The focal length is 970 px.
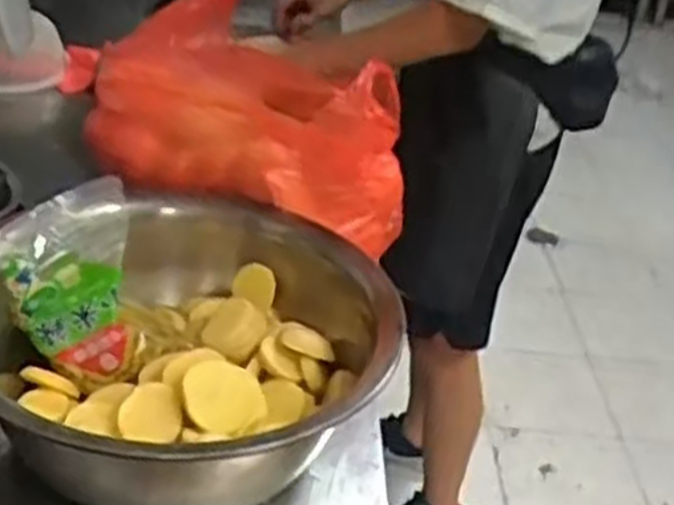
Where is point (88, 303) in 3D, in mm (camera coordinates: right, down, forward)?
(-244, 50, 936)

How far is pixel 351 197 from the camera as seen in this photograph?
3.497ft

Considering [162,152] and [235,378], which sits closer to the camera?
[235,378]

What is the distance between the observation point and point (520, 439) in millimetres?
2137

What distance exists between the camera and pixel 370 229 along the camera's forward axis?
1.11 meters

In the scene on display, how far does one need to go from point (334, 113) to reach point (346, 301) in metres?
0.19

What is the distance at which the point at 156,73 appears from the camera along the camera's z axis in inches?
41.60

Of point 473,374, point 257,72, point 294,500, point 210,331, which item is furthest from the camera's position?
point 473,374

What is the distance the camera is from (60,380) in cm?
92.0

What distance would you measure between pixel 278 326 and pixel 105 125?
1.297ft

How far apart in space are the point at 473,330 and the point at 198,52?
0.74m

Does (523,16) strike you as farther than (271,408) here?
Yes

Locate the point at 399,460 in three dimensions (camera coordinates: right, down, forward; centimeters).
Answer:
(12.7, 42.5, 198.6)

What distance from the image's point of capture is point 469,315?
5.317 ft

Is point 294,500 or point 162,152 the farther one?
point 162,152

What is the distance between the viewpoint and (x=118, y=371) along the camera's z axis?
928 millimetres

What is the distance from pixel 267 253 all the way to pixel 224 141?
5.87 inches

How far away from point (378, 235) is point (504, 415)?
118.2 cm

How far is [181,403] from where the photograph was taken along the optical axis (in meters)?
0.87

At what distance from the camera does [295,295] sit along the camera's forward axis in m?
1.02

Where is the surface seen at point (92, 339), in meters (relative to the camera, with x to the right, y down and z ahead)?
(-0.236, 0.084, 0.921)

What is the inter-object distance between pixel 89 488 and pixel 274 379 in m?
0.20

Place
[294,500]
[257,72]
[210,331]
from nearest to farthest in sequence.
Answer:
[294,500], [210,331], [257,72]
